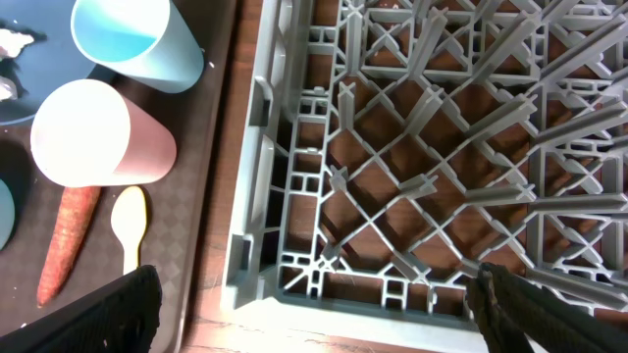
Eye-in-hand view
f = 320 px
Input: Pixel [553, 204] and pixel [165, 94]: which is further from the camera? Answer in a sentence.
Output: Pixel [165, 94] is the more distant one.
Input: Estimate how far from the lens pixel [317, 100] is. Give it in cm. Tell me briefly.
Output: Depth: 27.9cm.
Input: How far off is pixel [317, 100] from pixel [527, 129] in cm? Tell me briefly.
Output: Somewhere around 17.6cm.
Input: What is the distance between the camera and pixel [527, 129] in cm? Answer in a sentence.
Output: It's 26.1cm away.
Input: Tell me the distance from the camera to pixel [232, 204]. Give it in cm. Tell me briefly.
Output: Depth: 29.1cm.
